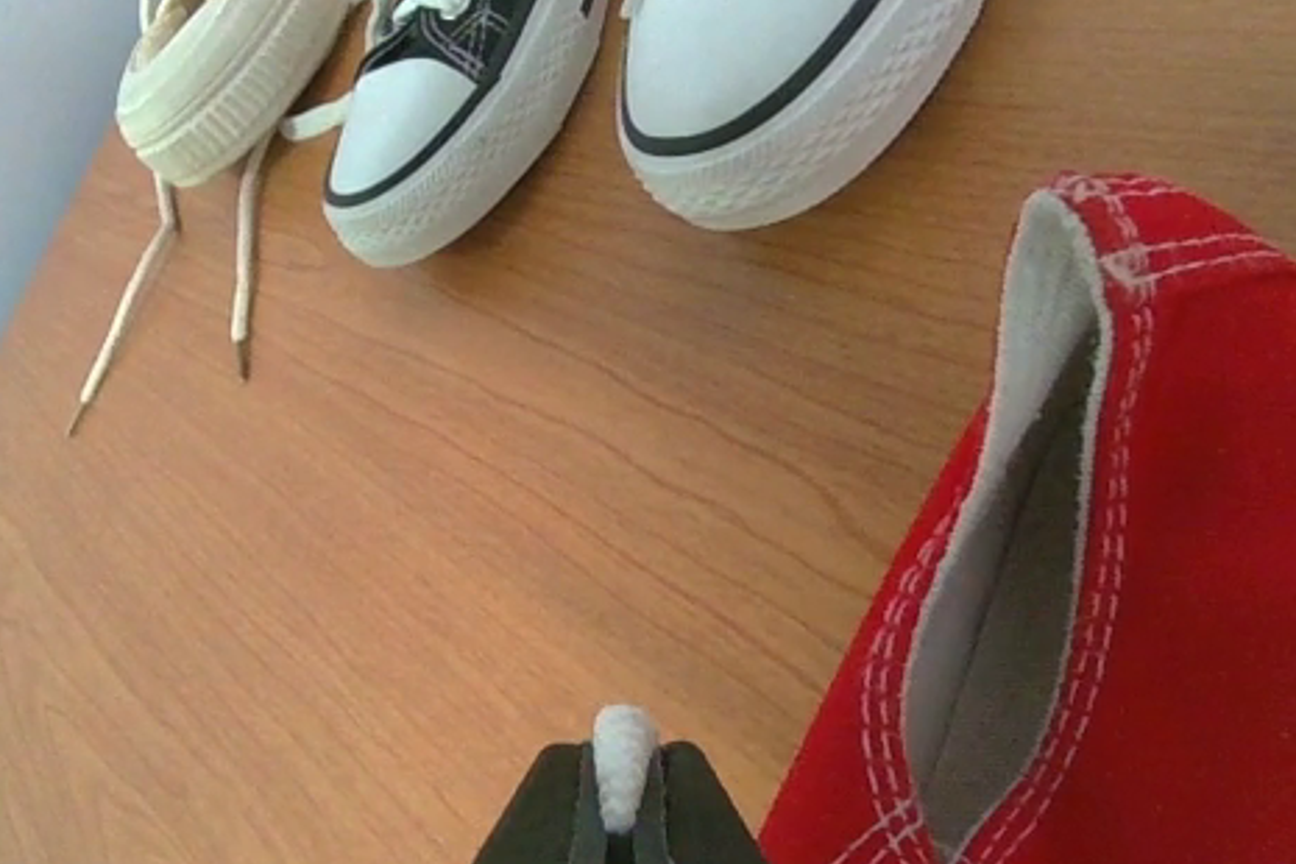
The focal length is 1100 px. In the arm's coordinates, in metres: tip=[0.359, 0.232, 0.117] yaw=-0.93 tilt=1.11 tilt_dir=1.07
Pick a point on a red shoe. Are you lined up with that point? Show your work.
Red shoe: pixel (1121, 818)
Where the gripper would land, going straight down: (900, 859)
Offset right in the picture ≈ 0.021 m
Offset up in the picture ≈ 0.005 m
Picture right, in the arm's axes = (cos(yaw), sin(yaw)) = (cos(-0.93), sin(-0.93)) = (0.598, -0.802)
Picture up, in the arm's axes = (-sin(yaw), cos(yaw)) = (0.802, 0.598)
Move = offset right × picture right + offset up × picture up = 0.021 × (0.598, -0.802) + 0.005 × (0.802, 0.598) = (0.017, -0.014) m
Goal = tip + move = (0.359, 0.232) + (0.017, -0.014) = (0.376, 0.218) m
Distance to move = √(0.017² + (-0.014)²) = 0.022 m
Lined up (within 0.02 m)? 0.022 ≥ 0.02, so no
